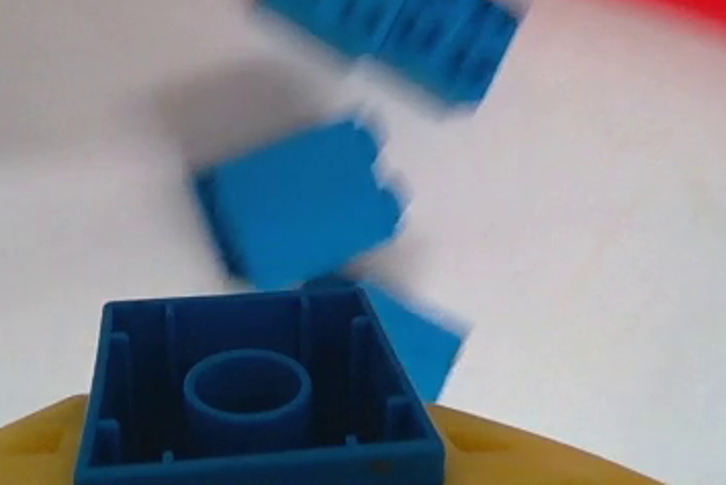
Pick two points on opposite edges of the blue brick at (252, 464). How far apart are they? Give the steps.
Actual size ≈ 3.2 cm
Edge pixels: (76, 464), (442, 464)
Size in the image = 442 - 76 = 366 px
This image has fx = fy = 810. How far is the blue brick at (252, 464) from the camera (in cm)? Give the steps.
Distance = focal length × actual size / size in the image = 810 × 3.2 / 366 = 7.1 cm
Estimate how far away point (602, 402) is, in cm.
23.7
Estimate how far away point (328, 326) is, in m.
0.09
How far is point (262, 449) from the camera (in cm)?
7.9
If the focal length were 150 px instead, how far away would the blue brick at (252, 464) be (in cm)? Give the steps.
Distance = focal length × actual size / size in the image = 150 × 3.2 / 366 = 1.3 cm
